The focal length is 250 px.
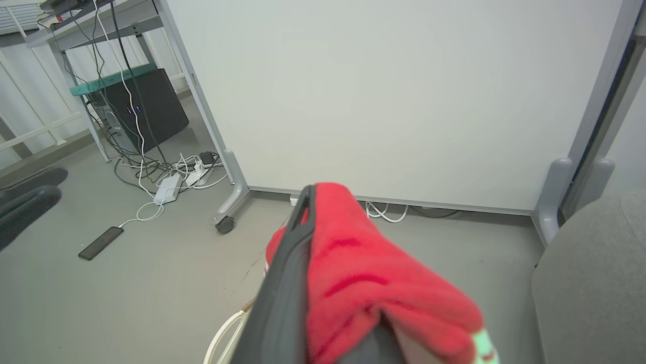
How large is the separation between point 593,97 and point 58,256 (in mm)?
1768

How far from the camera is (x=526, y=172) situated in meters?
0.591

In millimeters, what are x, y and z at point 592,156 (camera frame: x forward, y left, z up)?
(519, -611, 53)

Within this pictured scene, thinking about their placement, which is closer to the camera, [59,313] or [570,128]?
[570,128]

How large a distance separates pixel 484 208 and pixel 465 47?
43.7 cm

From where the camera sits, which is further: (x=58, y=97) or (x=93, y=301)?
(x=58, y=97)

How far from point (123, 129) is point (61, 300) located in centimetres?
113.1

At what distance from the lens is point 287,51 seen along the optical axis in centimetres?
62.1

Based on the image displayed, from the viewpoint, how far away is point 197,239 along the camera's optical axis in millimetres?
901

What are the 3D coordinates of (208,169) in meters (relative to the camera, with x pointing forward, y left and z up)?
(1.292, 0.586, 0.055)

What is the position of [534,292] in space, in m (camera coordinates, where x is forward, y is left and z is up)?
(0.417, -0.379, -0.199)

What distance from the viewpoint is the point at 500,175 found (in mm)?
619

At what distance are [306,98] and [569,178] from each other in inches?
26.97

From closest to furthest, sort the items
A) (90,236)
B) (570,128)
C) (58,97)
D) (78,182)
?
(570,128) < (90,236) < (78,182) < (58,97)

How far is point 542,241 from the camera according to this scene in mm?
648

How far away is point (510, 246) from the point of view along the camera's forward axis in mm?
653

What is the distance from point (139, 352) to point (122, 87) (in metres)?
1.543

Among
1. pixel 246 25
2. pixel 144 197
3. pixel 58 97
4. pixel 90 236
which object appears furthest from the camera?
pixel 58 97

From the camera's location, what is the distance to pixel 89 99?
4.815 ft

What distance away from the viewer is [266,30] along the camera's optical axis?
1.997ft

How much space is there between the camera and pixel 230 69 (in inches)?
27.75

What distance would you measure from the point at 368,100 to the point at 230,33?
40.5cm
